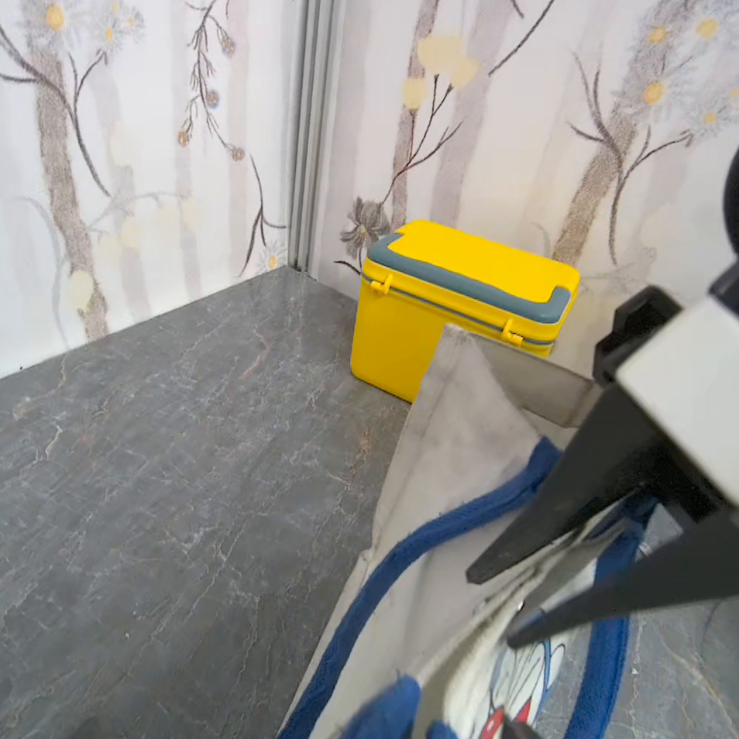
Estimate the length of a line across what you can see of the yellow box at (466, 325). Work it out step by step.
Real span ~ 19.1 cm
Opposite edges: (360, 292), (549, 352)
Span in pixels = sqrt((549 - 360)**2 + (352 - 292)**2) = 198 px
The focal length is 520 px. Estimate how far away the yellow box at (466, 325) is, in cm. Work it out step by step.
Distance = focal length * real span / span in pixels = 520 * 19.1 / 198 = 50.2 cm
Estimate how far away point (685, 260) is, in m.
0.578
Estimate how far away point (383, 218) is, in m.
0.765
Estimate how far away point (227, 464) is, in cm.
48.5
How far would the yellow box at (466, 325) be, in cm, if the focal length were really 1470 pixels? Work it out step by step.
Distance = focal length * real span / span in pixels = 1470 * 19.1 / 198 = 141.8 cm
